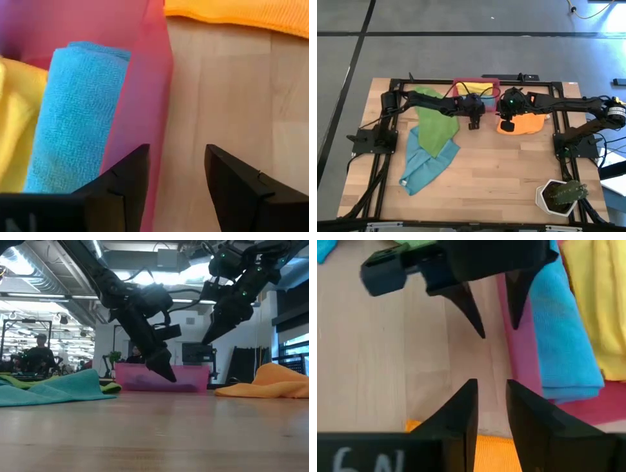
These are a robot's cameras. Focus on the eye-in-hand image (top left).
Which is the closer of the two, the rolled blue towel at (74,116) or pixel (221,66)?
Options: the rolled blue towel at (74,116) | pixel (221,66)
the rolled blue towel at (74,116)
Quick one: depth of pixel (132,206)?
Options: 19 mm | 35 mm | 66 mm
66 mm
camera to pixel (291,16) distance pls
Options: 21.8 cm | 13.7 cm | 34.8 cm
13.7 cm
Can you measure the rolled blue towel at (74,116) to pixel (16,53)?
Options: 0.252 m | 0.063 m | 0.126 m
0.126 m
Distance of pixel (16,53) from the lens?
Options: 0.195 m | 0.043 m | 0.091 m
0.195 m
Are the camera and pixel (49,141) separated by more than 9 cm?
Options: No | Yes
Yes
